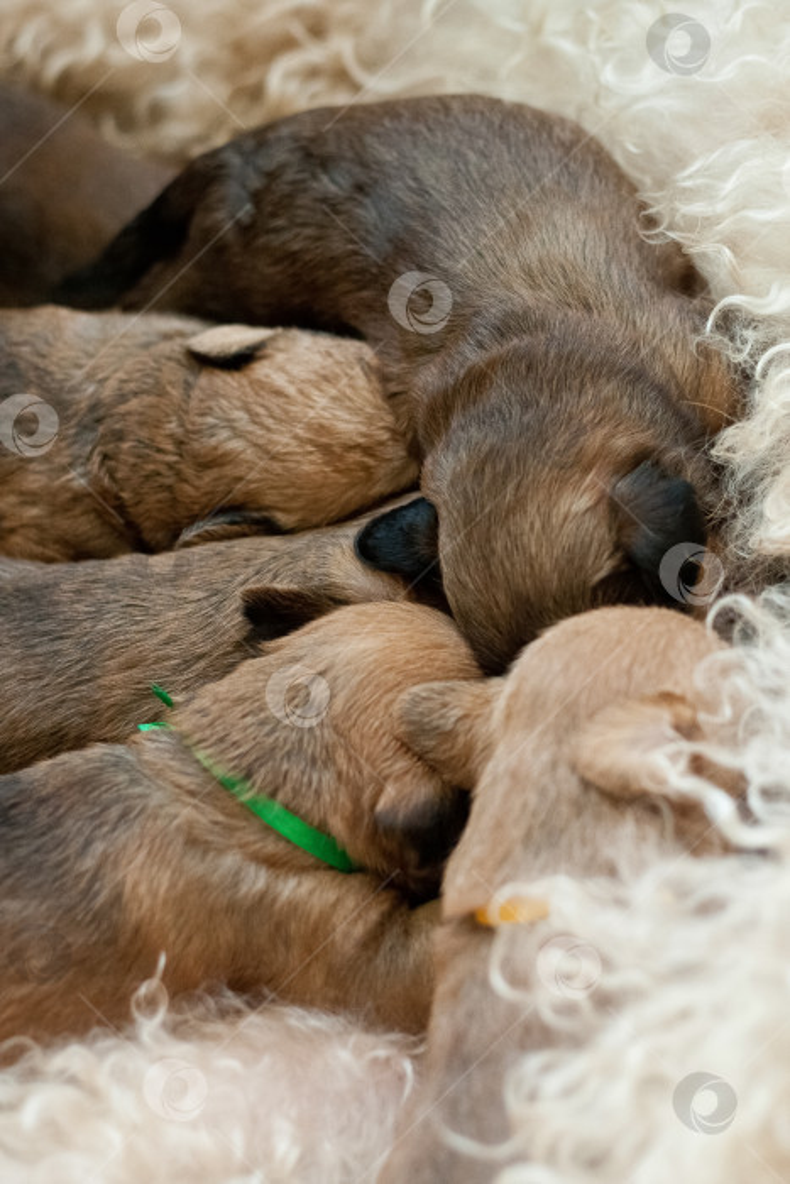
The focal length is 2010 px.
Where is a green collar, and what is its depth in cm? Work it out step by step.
Pixel: (266, 805)
Edge pixels: (151, 689), (357, 870)
Apparent size = sqrt((357 - 151)^2 + (870 - 689)^2) = 274 px
True size ≈ 5.8 cm
Distance = focal length * true size / apparent size = 2010 * 5.8 / 274 = 42.5 cm
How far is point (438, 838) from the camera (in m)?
0.413
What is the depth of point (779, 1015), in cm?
35.4
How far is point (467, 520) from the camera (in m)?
0.430
